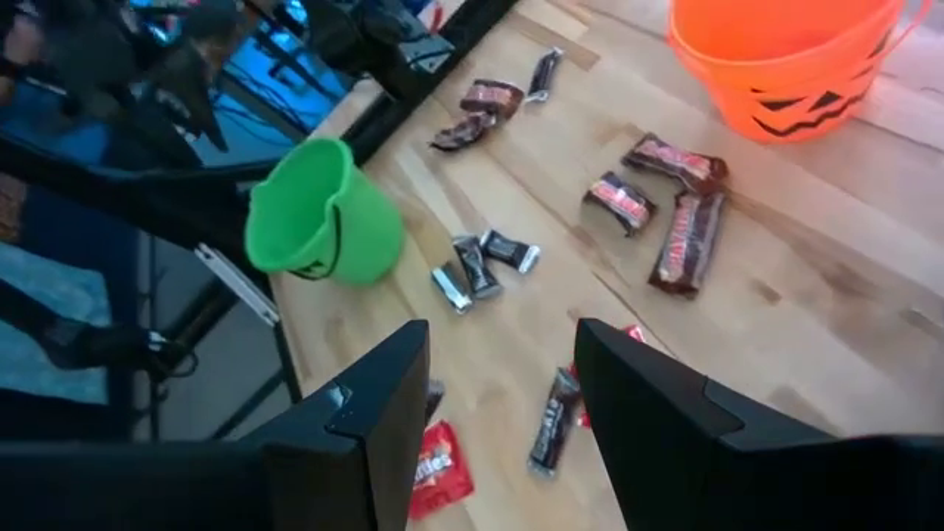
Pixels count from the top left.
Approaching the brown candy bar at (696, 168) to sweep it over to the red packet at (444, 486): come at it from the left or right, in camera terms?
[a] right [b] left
[a] right

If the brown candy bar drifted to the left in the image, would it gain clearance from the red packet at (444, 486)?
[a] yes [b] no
[b] no

